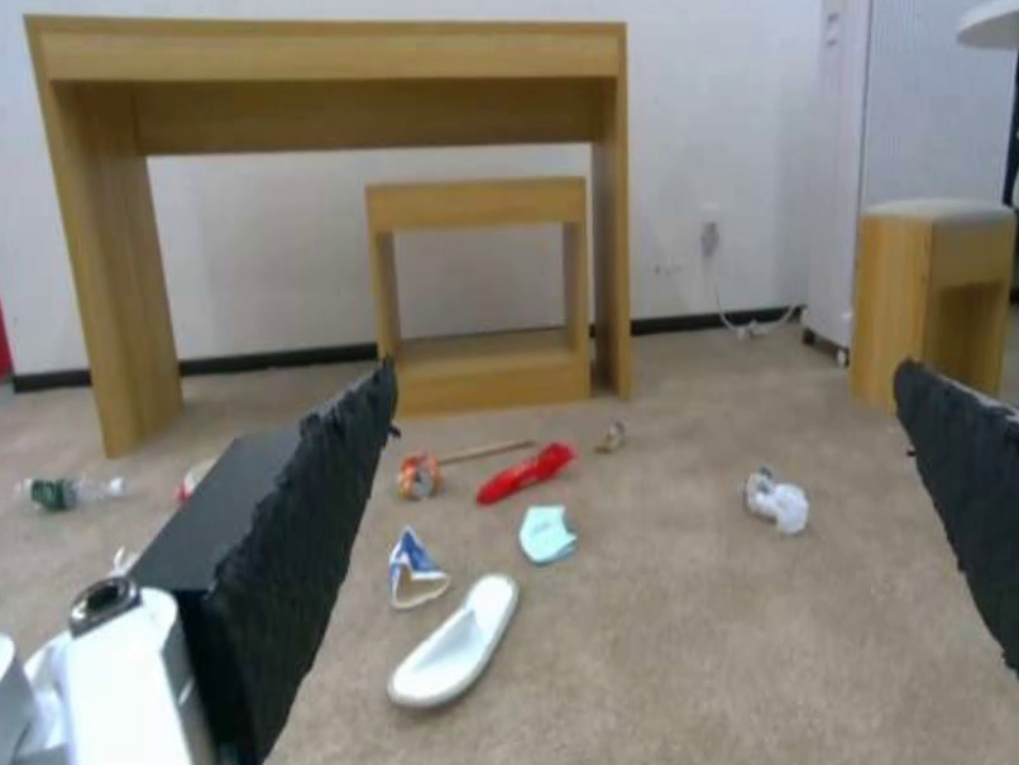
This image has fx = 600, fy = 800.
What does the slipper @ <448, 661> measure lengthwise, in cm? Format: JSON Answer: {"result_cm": 22.7}
